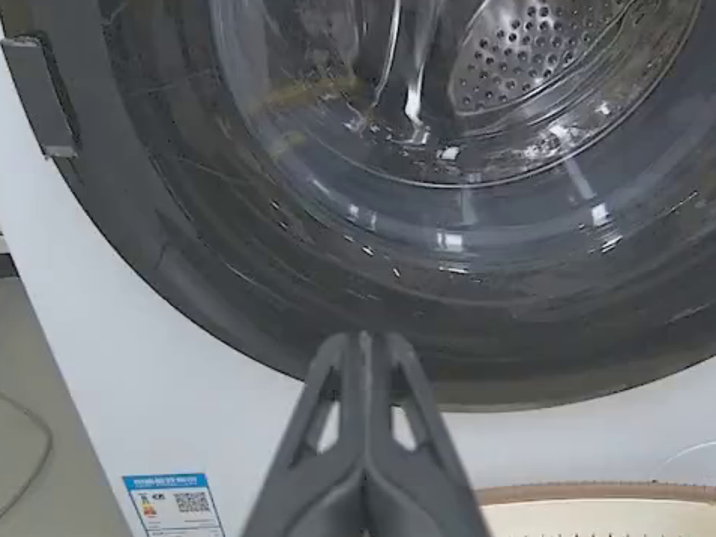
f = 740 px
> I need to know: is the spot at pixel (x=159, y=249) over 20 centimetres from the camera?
yes
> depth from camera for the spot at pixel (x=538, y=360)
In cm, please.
47.3
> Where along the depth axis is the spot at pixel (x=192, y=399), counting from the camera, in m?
0.541
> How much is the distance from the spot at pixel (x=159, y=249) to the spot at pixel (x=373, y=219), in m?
0.134
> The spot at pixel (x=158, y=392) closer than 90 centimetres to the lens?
yes
